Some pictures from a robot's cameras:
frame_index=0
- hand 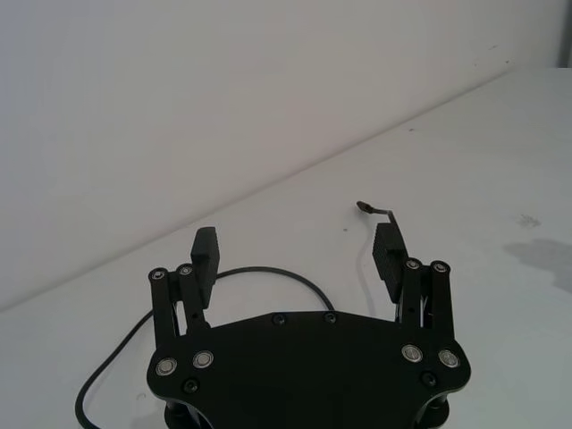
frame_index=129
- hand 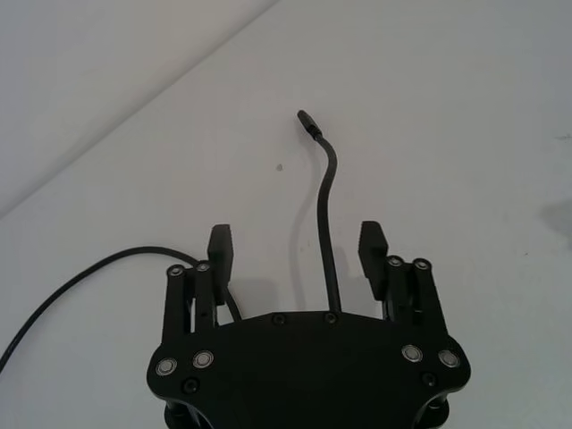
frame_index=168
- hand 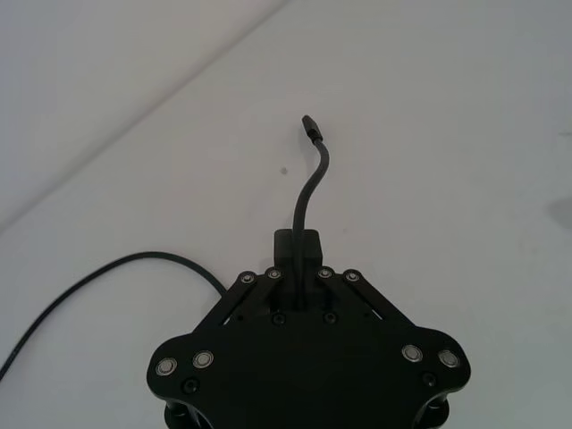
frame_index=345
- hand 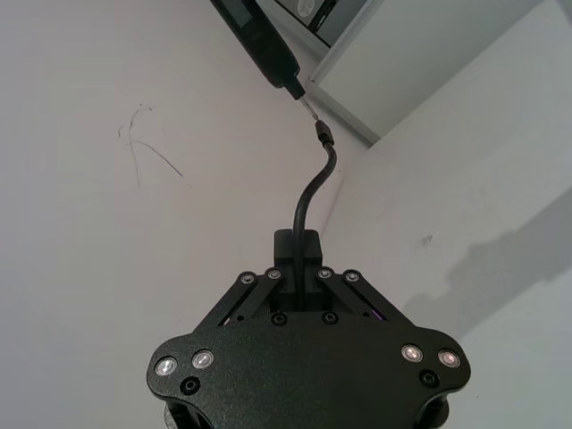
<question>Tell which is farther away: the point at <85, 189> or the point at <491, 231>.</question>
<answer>point at <85, 189></answer>
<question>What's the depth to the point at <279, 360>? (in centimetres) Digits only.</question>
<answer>10.1</answer>
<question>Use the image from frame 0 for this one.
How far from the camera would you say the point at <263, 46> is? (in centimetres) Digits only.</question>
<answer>43.8</answer>
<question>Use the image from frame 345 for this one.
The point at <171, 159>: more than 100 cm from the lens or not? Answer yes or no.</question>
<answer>No.</answer>
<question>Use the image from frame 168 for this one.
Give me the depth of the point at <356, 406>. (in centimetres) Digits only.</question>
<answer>8.6</answer>
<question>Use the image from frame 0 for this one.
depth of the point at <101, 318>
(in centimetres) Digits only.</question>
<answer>39.0</answer>
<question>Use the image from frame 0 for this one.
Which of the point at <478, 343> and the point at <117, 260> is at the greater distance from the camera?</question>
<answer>point at <117, 260></answer>
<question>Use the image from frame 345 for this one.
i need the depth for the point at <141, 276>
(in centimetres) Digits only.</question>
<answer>50.5</answer>
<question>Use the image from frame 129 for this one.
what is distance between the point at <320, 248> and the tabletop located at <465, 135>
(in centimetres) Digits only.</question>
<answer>11.1</answer>
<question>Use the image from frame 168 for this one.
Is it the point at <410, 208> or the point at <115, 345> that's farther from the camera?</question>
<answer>point at <115, 345></answer>
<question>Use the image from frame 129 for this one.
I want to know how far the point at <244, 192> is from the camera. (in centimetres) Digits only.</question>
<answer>25.5</answer>
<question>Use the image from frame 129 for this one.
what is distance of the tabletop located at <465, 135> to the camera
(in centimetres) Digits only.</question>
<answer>21.2</answer>
